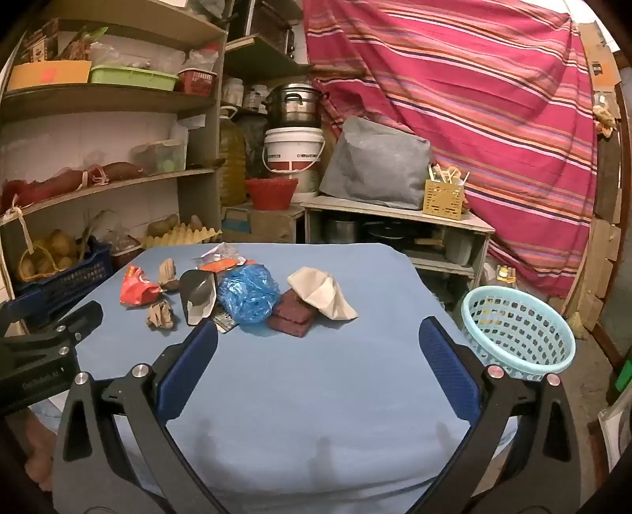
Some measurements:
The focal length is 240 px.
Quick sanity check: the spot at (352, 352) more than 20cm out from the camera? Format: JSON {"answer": true}
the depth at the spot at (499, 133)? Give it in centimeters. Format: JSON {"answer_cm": 86.6}
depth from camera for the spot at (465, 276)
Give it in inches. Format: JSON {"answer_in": 35.2}
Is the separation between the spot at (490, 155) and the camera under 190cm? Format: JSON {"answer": true}
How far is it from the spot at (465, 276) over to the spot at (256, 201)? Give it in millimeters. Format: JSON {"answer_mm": 937}
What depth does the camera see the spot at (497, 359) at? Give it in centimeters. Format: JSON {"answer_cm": 23.2}
